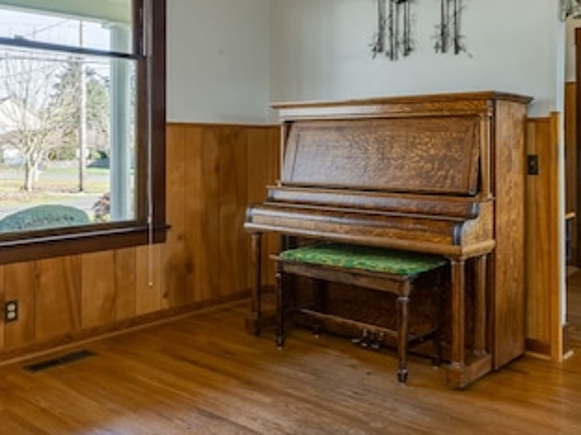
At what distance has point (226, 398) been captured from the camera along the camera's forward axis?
2.96 m

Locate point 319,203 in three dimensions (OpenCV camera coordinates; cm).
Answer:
(17, -8, 349)

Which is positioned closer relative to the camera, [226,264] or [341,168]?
[341,168]

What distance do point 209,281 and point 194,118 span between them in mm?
1123

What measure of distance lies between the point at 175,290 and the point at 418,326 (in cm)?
171

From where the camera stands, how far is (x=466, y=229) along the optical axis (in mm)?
2788

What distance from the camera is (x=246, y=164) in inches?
181

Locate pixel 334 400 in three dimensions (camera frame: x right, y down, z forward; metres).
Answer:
(0.21, 0.81, 2.87)

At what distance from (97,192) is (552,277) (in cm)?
270

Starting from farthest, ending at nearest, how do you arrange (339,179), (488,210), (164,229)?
(164,229) → (339,179) → (488,210)

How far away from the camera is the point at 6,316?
3590mm

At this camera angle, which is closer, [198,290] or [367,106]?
[367,106]

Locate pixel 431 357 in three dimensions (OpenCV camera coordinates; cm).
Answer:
(76, 74, 331)

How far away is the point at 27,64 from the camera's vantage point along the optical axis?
3.59 meters

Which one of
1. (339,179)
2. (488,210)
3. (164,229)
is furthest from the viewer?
(164,229)

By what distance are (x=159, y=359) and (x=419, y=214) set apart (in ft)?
5.25

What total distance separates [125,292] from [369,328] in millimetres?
1624

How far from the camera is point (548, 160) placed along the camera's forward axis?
310 centimetres

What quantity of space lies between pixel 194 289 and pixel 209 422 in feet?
5.61

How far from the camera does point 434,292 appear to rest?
3265mm

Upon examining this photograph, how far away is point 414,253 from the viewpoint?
126 inches

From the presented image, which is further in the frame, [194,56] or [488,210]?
[194,56]

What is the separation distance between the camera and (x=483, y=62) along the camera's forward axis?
3331 millimetres
